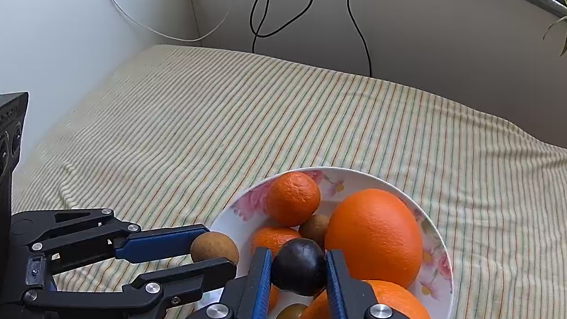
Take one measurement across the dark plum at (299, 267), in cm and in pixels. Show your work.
Actual size ≈ 2.3 cm
Endpoints: (294, 293), (306, 239)
Size in the image = √((306 - 294)² + (293 - 239)²) = 55 px
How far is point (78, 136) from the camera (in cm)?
31.8
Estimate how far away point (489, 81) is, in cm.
40.7
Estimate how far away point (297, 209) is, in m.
0.188
